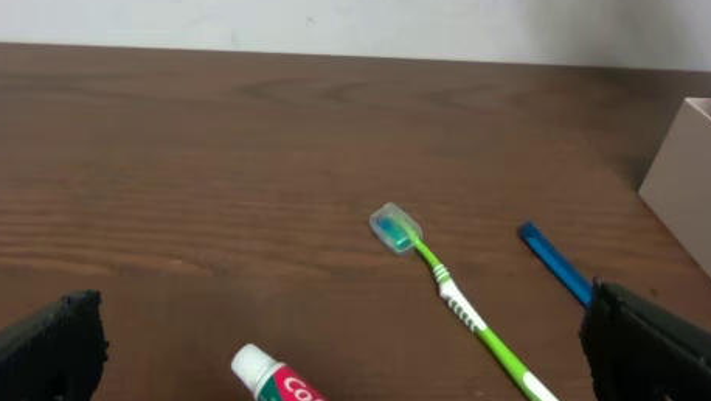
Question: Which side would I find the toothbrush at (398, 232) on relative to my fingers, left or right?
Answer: Right

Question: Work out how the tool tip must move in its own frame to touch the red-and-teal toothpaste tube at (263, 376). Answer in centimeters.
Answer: Left by 3.3 centimeters / down by 13.7 centimeters / forward by 9.3 centimeters

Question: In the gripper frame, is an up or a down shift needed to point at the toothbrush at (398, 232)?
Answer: Down

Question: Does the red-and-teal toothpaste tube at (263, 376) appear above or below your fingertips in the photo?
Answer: Below

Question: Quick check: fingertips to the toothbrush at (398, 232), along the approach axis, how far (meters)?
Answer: Around 0.211 meters

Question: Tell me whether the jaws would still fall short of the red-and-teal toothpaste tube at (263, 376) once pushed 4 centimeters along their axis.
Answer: Yes

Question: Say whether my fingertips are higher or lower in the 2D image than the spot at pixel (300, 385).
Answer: Higher

